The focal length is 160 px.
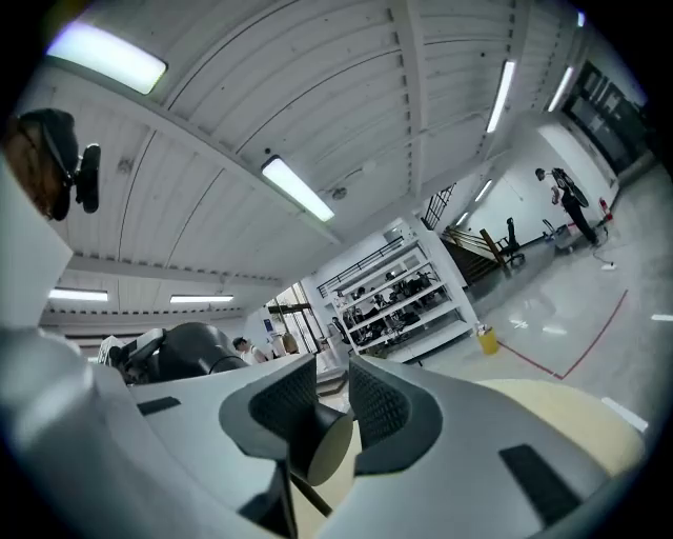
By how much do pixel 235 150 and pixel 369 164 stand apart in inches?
57.12

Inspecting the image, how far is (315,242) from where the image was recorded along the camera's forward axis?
11.036 feet

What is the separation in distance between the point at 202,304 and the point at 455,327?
552.2 centimetres

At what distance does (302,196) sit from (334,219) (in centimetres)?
135.5

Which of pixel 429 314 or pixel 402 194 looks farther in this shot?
pixel 402 194

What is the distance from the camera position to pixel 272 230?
2386 millimetres

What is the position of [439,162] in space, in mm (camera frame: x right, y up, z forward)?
(2094, 2253, 2406)

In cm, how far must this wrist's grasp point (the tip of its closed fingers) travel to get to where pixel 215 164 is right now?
187.8

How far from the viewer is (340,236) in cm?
356.4

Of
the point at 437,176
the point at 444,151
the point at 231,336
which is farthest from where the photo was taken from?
the point at 231,336

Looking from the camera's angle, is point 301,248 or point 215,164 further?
point 301,248

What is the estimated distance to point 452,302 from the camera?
2.48 metres

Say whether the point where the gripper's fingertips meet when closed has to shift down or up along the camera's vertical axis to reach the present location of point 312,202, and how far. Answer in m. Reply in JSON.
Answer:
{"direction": "up", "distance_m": 0.920}

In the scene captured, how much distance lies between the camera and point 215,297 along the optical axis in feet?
8.43

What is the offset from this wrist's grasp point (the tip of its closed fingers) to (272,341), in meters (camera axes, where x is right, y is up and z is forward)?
(-2.031, -2.148, 4.874)

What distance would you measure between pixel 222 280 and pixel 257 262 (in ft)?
2.47

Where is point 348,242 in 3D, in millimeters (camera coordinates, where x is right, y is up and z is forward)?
(354, 777, 3597)

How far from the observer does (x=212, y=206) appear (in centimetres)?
149.7

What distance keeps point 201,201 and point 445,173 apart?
4447 mm

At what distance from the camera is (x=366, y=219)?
339.3 cm

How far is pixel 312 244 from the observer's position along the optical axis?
337.5 centimetres

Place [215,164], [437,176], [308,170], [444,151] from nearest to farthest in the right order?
[215,164] → [308,170] → [444,151] → [437,176]

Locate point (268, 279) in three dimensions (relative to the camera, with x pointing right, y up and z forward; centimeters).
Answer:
(-162.5, -7.6, 384.4)

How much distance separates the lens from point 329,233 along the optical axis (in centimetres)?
290.5

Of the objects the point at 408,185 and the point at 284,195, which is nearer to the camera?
the point at 284,195

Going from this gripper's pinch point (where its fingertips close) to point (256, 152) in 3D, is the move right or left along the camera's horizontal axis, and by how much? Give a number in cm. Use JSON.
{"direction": "left", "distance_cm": 74.6}

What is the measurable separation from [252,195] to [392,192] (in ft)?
8.39
